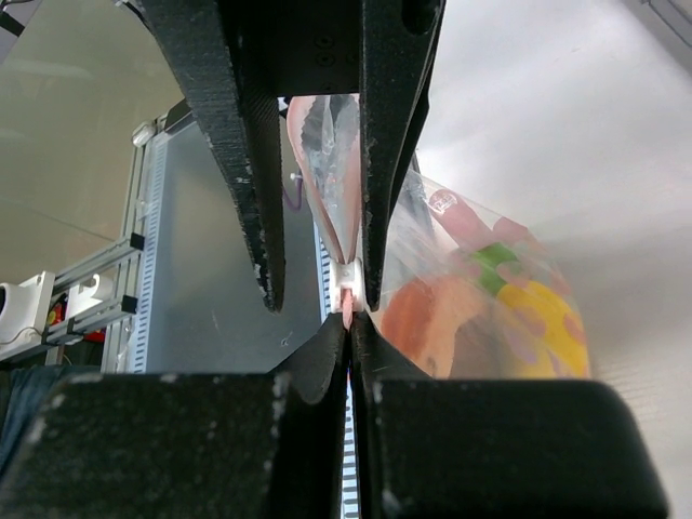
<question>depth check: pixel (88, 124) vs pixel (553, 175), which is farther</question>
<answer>Pixel (88, 124)</answer>
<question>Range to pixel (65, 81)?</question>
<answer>1516 mm</answer>
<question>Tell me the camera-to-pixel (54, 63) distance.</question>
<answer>1486 mm</answer>
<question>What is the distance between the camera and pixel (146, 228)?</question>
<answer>814 mm</answer>
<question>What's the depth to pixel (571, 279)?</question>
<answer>394 mm</answer>
